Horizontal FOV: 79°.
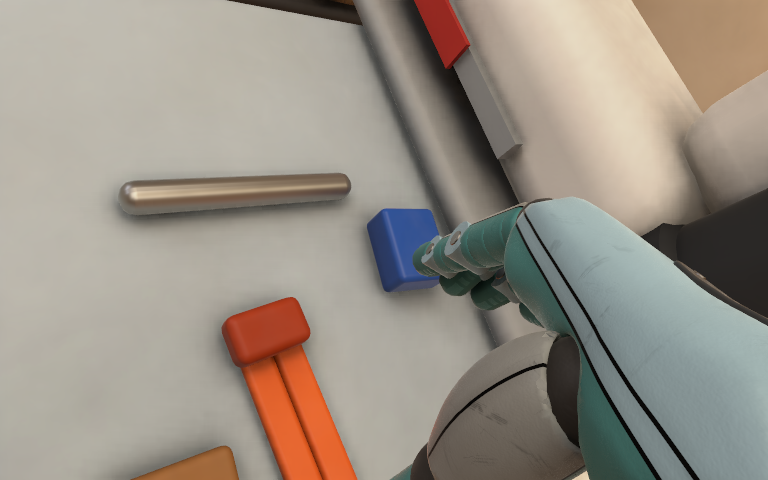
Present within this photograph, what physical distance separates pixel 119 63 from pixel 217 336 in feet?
0.66

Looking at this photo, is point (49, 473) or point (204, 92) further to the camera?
point (204, 92)

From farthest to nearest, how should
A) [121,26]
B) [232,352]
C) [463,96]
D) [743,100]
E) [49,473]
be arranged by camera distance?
[463,96] → [121,26] → [743,100] → [232,352] → [49,473]

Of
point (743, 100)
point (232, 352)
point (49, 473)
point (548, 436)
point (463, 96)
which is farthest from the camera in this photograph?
point (463, 96)

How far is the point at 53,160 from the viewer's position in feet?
0.90

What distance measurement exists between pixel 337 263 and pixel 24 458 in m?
0.20

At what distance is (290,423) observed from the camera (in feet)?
0.89

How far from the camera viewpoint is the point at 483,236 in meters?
0.16

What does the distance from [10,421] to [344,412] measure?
0.17m

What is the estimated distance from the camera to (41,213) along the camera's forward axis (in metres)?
0.26

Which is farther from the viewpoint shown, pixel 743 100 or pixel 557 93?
pixel 557 93

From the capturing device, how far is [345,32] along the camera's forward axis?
463mm

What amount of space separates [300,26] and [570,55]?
23.9 cm

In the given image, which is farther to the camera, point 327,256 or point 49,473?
point 327,256

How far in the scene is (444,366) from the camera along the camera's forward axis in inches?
13.91

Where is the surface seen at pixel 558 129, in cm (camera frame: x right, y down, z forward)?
(13.5, -8.6, 36.2)

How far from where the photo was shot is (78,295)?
251mm

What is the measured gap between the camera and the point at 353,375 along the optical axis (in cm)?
31.2

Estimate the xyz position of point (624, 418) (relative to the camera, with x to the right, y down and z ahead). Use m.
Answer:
(0.038, 0.028, 0.073)

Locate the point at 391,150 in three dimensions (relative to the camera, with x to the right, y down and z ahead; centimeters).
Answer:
(0.7, -8.1, 42.5)

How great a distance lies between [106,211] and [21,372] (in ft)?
0.32

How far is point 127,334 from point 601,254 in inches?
9.70

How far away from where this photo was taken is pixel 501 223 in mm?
151
